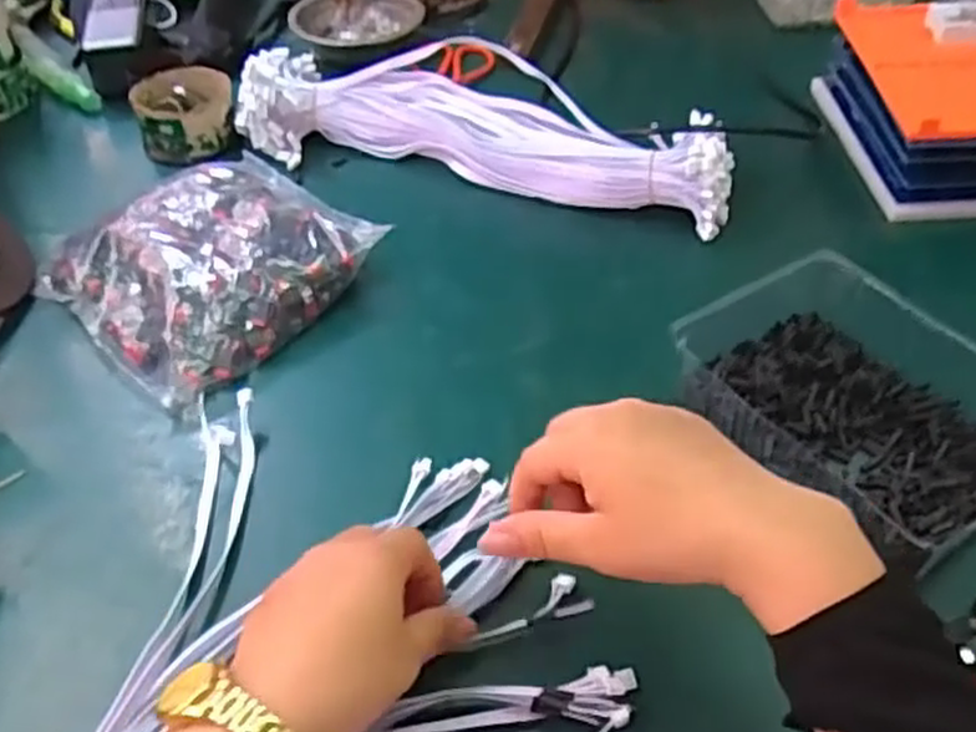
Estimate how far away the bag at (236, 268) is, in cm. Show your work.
Opposite edges: (284, 175), (112, 363)
Physical span ≈ 17.7 cm
Apparent span = sqrt((284 - 112)^2 + (363 - 175)^2) = 255 px
Focal length ≈ 910 px
Depth = focal length * physical span / apparent span = 910 * 17.7 / 255 = 63.2 cm
